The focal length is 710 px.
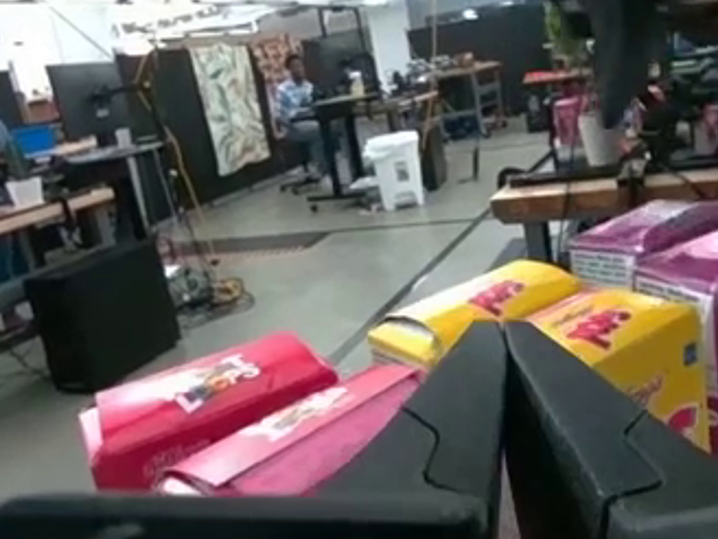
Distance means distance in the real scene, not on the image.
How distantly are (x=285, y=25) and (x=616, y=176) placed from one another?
4589 millimetres

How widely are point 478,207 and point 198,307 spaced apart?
2.081m

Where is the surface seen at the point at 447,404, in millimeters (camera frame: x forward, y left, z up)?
(76, -10, -14)

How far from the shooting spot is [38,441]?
292.5 centimetres

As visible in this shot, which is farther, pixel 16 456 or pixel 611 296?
pixel 16 456

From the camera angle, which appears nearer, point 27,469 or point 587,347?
point 587,347

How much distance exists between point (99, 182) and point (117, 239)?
13.23 inches

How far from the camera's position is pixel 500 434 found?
0.231 ft

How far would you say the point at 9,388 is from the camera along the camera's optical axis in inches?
139.20

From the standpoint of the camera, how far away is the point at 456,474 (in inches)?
2.42

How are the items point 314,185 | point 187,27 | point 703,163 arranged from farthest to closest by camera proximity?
1. point 314,185
2. point 187,27
3. point 703,163

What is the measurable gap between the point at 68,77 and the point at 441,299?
15.194 feet

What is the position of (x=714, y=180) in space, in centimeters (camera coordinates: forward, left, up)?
(151.4, -80.6, 20.0)

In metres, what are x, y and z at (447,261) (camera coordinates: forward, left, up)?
(4.106, -0.525, 0.047)

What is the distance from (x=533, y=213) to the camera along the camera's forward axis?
1723mm

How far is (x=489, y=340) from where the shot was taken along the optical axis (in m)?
0.095

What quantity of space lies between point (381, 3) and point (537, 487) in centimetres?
596.1

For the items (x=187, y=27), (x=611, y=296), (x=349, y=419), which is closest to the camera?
(x=349, y=419)

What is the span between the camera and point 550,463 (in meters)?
0.074

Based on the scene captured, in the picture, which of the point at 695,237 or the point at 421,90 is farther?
the point at 421,90

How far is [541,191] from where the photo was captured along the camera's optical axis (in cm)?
174.5

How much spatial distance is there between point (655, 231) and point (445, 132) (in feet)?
19.108

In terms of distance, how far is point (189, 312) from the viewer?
13.757 feet
